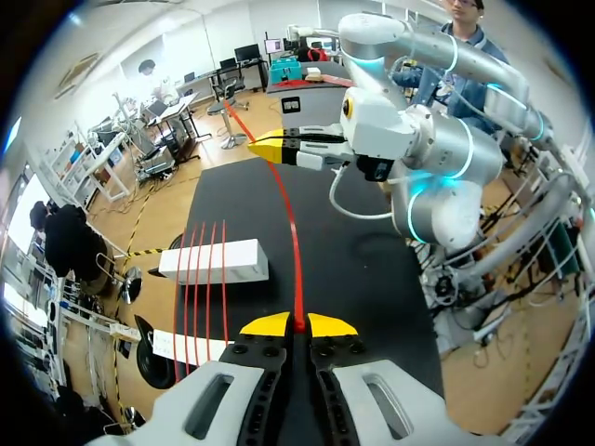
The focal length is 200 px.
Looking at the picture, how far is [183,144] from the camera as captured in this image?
232.5 centimetres

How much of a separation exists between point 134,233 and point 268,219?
2075 millimetres

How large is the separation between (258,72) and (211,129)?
197.0 cm

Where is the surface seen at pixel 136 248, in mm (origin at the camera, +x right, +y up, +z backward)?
(-1744, -197, -1521)

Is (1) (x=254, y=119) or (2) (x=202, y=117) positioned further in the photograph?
(2) (x=202, y=117)

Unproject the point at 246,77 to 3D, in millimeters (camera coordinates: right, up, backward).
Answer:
(-1224, 3383, -3274)

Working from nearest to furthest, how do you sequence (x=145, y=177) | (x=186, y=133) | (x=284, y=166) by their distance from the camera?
(x=284, y=166) → (x=145, y=177) → (x=186, y=133)

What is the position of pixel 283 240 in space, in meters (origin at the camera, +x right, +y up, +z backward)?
(-0.053, -0.029, -0.554)

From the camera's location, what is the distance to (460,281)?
85.9cm

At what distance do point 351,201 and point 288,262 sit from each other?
0.281 meters

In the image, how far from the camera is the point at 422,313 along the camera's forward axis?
40.2cm

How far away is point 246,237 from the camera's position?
22.37 inches

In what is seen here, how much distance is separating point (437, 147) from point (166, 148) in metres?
2.774

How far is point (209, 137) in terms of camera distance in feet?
8.211

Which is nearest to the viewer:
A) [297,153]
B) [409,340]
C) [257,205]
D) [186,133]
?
[297,153]

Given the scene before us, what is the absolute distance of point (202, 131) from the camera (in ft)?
8.760

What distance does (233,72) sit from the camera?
2.923 m

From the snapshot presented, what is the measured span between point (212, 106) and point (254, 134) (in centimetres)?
72.0

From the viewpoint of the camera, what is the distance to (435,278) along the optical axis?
1000 millimetres

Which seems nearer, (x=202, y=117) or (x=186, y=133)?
(x=186, y=133)

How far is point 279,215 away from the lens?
604 millimetres

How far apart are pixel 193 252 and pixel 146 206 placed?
7.219 ft
